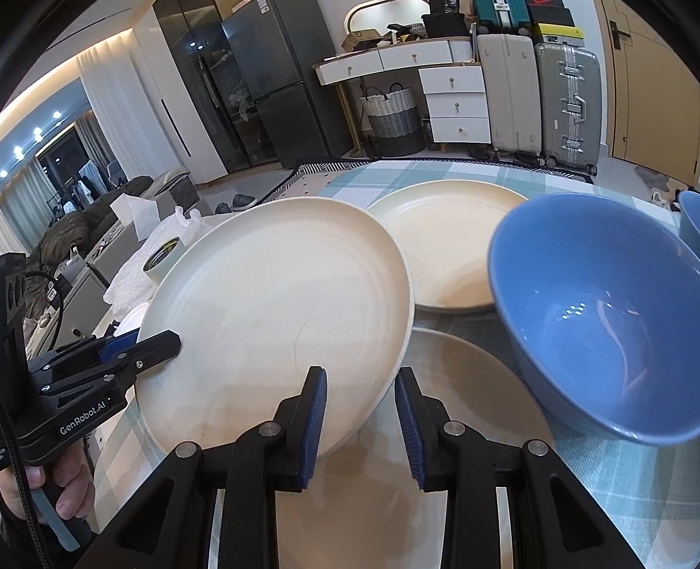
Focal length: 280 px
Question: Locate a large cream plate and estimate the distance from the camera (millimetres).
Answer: (276, 302), 188 millimeters

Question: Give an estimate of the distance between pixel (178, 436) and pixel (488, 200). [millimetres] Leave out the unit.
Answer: 389

